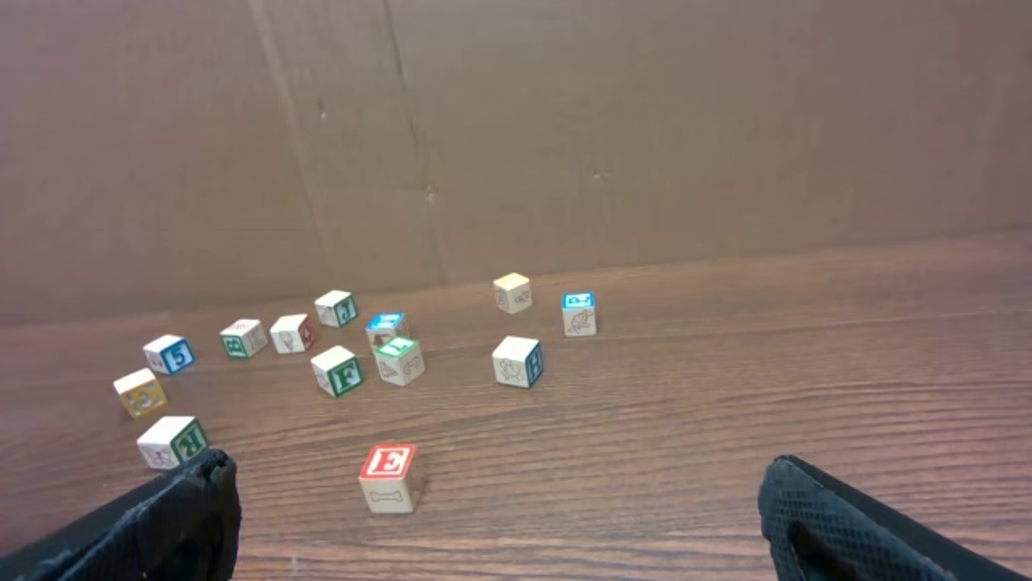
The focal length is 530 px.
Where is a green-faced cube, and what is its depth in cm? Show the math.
Pixel: (334, 363)
Opposite edges: (326, 350), (348, 390)
Span in the image = √((348 - 326)² + (390 - 350)²) = 46 px
True span ≈ 4.0 cm
Depth = focal length · true span / span in the image = 530 · 4.0 / 46 = 46.1 cm
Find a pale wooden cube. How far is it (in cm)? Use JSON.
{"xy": [173, 441], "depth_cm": 39.0}
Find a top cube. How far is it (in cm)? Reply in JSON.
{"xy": [513, 297], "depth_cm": 54.7}
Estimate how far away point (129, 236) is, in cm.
67.5
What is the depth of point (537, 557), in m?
0.29
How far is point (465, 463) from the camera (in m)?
0.37
